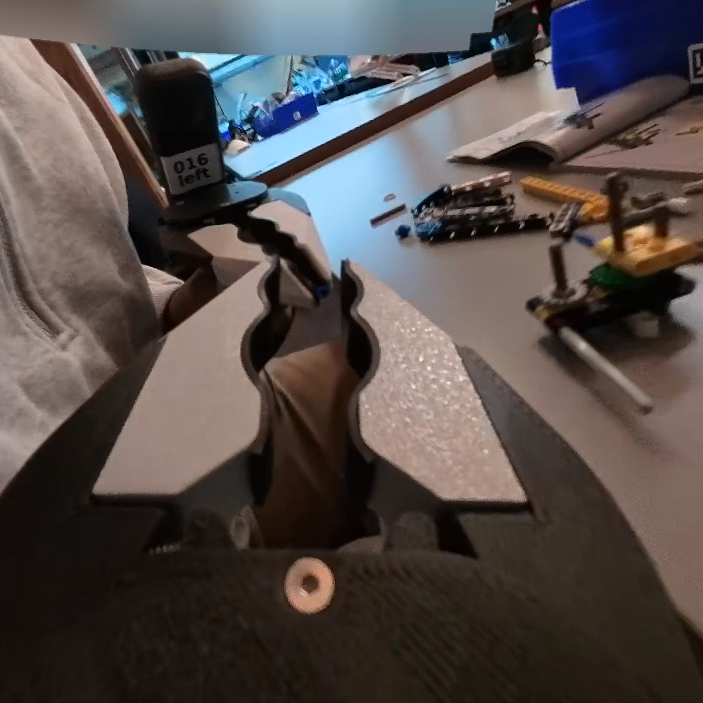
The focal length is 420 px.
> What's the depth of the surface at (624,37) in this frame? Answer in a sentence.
The camera sees the surface at (624,37) at a depth of 14.0 in.
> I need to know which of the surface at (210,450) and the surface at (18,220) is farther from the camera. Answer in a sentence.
Between the surface at (210,450) and the surface at (18,220), the greater distance from the camera belongs to the surface at (18,220).
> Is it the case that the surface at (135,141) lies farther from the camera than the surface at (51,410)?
Yes
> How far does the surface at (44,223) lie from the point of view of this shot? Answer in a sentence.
The camera is separated from the surface at (44,223) by 7.7 in.
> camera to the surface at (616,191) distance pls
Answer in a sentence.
Relative to the camera, the surface at (616,191) sits at a depth of 6.3 in.
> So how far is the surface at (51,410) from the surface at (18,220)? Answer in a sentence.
The surface at (18,220) lies at a distance from the surface at (51,410) of about 3.7 in.
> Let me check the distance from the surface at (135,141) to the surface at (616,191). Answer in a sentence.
Taking depth into account, the surface at (135,141) and the surface at (616,191) are 89.1 in apart.
